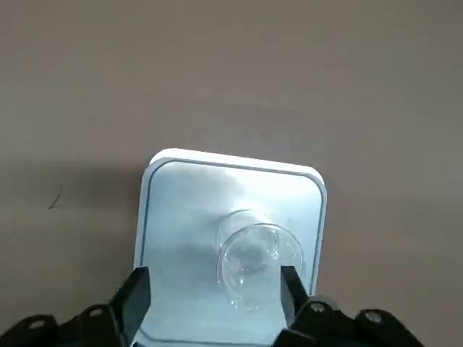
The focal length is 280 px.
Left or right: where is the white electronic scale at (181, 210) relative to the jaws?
Pretty sure it's left.
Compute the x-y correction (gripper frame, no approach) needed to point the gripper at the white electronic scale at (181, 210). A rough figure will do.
It's 3 centimeters left and 2 centimeters up in the gripper's frame.
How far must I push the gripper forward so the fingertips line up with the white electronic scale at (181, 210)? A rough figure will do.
Something like 6 centimeters.
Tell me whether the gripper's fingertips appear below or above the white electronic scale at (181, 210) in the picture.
The gripper's fingertips appear below the white electronic scale at (181, 210) in the picture.
